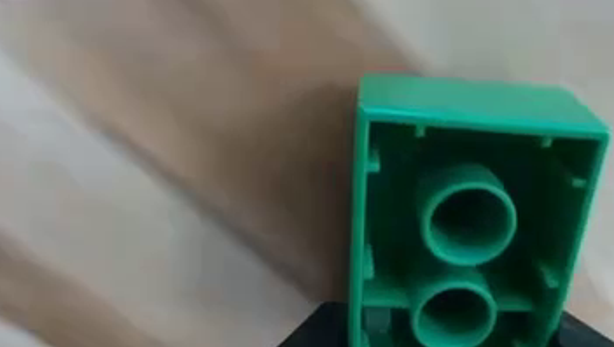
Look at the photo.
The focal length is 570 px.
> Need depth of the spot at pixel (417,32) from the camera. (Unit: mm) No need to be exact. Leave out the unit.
86
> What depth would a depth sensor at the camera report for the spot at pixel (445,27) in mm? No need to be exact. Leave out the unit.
85
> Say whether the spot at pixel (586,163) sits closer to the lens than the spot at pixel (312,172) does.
yes
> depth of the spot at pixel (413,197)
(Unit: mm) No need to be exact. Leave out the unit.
84
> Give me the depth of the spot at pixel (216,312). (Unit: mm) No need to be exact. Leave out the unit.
108
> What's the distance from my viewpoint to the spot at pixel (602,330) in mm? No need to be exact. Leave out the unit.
110
